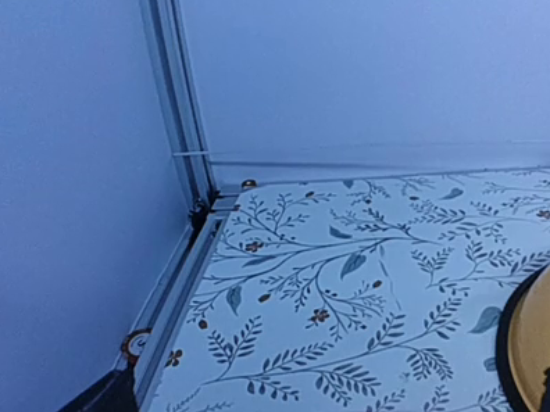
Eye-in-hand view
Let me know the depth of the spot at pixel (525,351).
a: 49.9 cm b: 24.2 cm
b: 24.2 cm
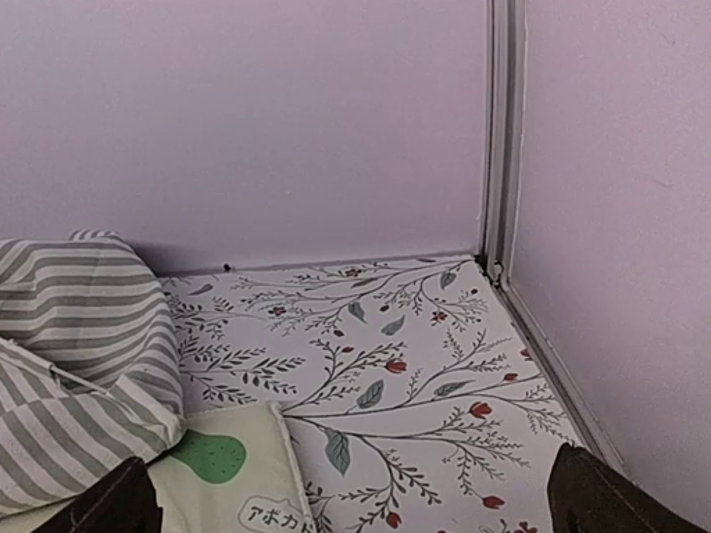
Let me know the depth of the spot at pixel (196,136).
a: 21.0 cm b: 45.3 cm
b: 45.3 cm
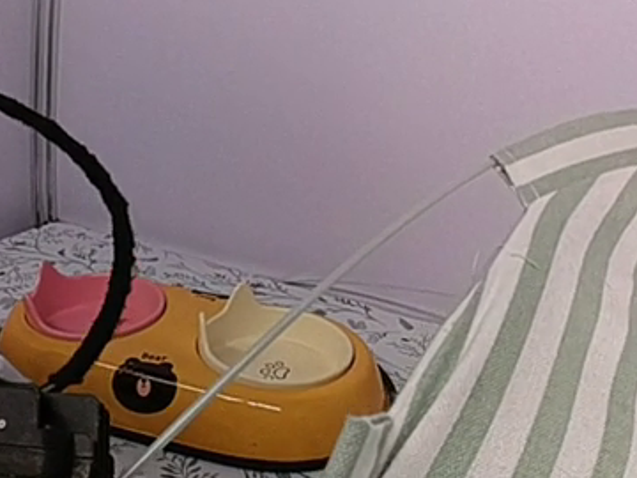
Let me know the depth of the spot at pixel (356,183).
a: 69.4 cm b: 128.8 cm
a: 69.4 cm
